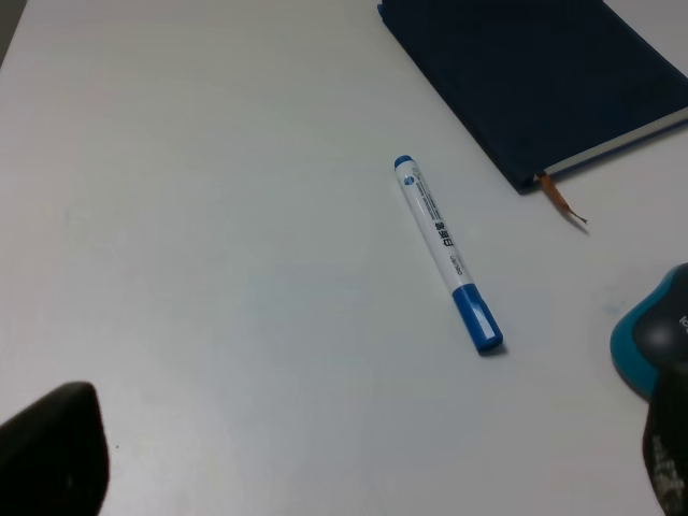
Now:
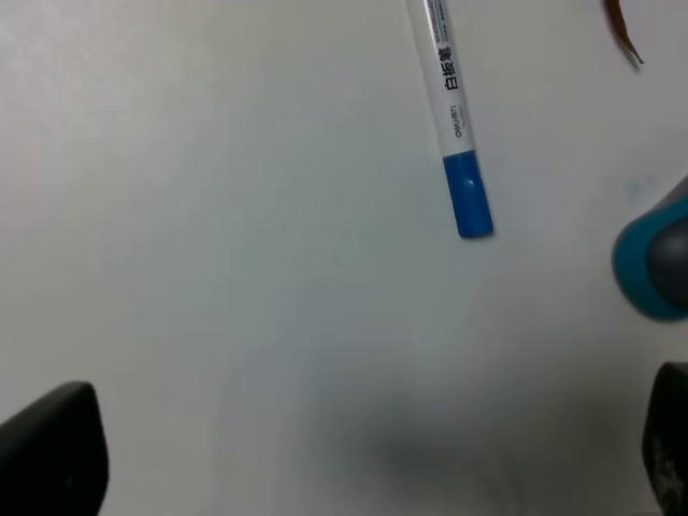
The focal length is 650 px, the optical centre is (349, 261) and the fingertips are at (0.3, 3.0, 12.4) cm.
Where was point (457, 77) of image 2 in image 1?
[451, 239]
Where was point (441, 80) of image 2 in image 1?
[439, 240]
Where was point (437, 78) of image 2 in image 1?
[436, 240]
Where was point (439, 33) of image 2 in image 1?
[433, 215]
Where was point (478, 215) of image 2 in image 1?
[489, 328]
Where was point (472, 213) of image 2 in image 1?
[483, 327]
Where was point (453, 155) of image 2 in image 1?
[458, 288]
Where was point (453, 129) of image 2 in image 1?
[454, 270]
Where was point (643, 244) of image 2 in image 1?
[630, 328]
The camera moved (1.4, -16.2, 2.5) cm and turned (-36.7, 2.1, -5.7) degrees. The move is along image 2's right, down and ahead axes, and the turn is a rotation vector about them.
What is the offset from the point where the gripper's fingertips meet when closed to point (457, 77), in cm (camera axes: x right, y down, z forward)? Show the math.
Match in image 1: (451, 239)
Lens distortion: small
With the camera's turn undone = (451, 239) rotated by (36.7, -2.1, 5.7) degrees = (477, -242)
Parallax in y = -242 - 77 = -319 px
Pixels from centre = -242 - 261 = -503 px
Depth = (focal length × move down - pixels from centre × move ahead) / parallax = (650 × (-16.2) - (-503) × 2.5) / (-319) = (-10530 - (-1257.5)) / (-319) = -9272.5 / (-319) = 29.1 cm
Right of the camera = (x - centre x) × depth / focal length = (457 - 349) × 29.1 / 650 = 4.8 cm
Down from the camera = (y - centre y) × depth / focal length = (77 - 261) × 29.1 / 650 = -8.2 cm
From the fingertips = (right, down, depth) - fingertips = (4.8, -8.2, 29.1) - (0.3, 3.0, 12.4) = (4.5, -11.2, 16.7) cm
Between the fingers? no
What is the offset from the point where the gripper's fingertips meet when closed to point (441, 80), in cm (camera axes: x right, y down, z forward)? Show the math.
Match in image 1: (439, 240)
Lens distortion: small
With the camera's turn undone = (439, 240) rotated by (36.7, -2.1, 5.7) degrees = (462, -242)
Parallax in y = -242 - 80 = -322 px
Pixels from centre = -242 - 261 = -503 px
Depth = (focal length × move down - pixels from centre × move ahead) / parallax = (650 × (-16.2) - (-503) × 2.5) / (-322) = (-10530 - (-1257.5)) / (-322) = -9272.5 / (-322) = 28.8 cm
Right of the camera = (x - centre x) × depth / focal length = (441 - 349) × 28.8 / 650 = 4.1 cm
Down from the camera = (y - centre y) × depth / focal length = (80 - 261) × 28.8 / 650 = -8.0 cm
From the fingertips = (right, down, depth) - fingertips = (4.1, -8.0, 28.8) - (0.3, 3.0, 12.4) = (3.8, -11.0, 16.4) cm
Between the fingers? no
